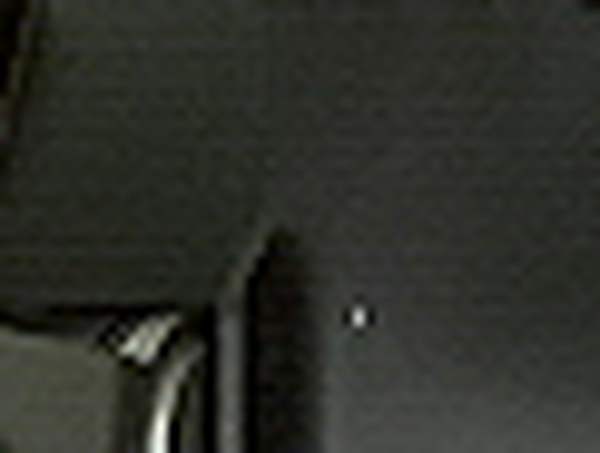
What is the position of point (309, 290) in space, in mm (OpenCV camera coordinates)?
(5, 30, 418)

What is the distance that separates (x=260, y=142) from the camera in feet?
1.582

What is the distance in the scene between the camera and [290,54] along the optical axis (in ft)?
1.492

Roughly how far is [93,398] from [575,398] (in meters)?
0.203

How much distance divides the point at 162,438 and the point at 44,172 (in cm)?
24.4

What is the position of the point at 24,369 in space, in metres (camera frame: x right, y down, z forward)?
(-0.088, 0.046, 0.292)

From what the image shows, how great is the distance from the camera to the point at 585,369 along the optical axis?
38.7 centimetres

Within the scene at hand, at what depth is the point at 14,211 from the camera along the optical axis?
527 mm

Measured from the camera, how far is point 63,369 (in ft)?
1.002

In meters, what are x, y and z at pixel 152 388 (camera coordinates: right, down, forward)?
(-0.055, 0.061, 0.340)

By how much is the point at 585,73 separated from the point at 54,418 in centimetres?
28.1

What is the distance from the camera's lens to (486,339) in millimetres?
398

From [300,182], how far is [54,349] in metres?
0.166

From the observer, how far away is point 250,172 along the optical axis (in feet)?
1.566

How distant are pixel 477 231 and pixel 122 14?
0.278 m

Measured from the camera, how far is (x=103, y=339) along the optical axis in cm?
38.2

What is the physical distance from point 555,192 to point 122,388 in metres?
0.213

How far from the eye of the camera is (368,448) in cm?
39.7
